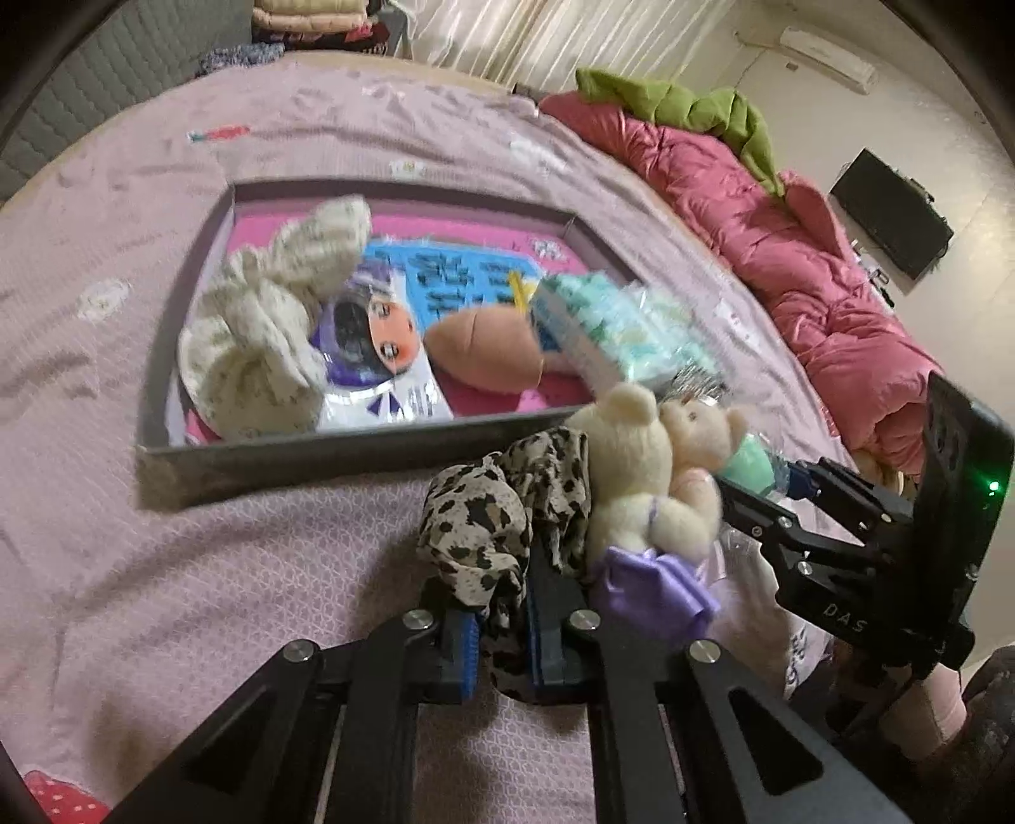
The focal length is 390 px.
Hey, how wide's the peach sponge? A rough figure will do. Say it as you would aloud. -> five centimetres
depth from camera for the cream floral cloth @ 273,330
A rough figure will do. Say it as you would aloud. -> nine centimetres
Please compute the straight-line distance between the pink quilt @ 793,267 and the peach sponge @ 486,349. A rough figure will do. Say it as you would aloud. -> seventy-eight centimetres
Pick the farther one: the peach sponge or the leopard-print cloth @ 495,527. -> the peach sponge
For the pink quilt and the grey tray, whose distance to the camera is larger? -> the pink quilt
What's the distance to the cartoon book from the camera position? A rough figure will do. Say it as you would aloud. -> seventeen centimetres
